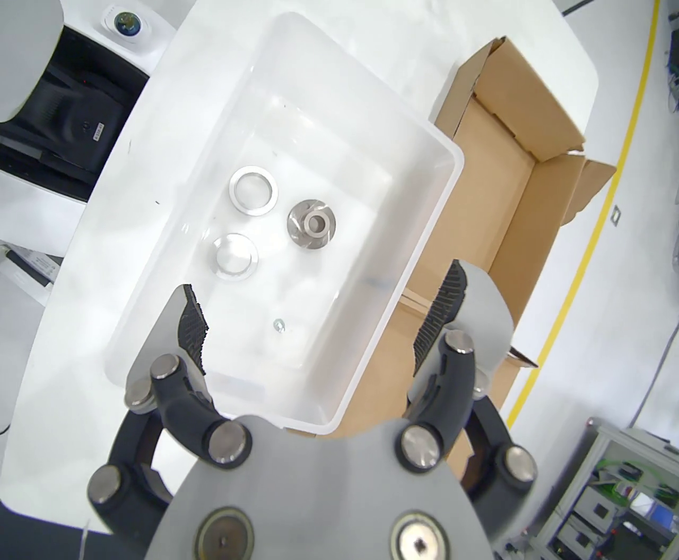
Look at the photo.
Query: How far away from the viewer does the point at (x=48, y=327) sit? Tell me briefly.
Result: Looking through the camera, the point at (x=48, y=327) is about 0.229 m away.
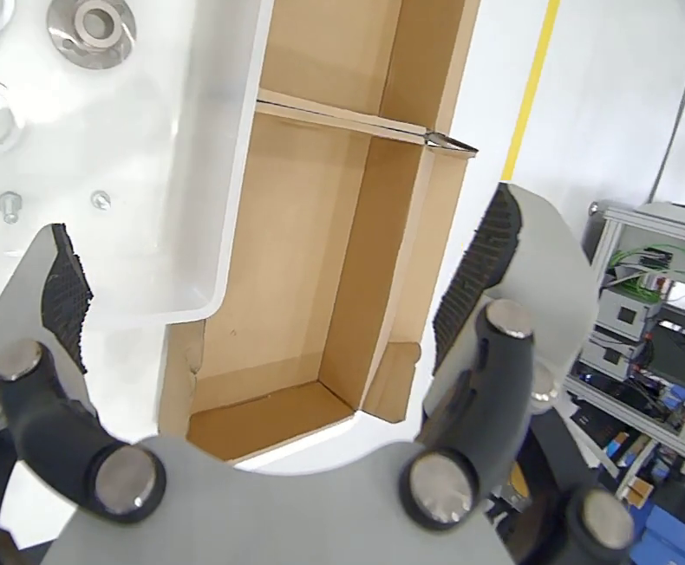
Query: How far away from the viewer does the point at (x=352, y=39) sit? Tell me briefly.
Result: Looking through the camera, the point at (x=352, y=39) is about 0.377 m away.
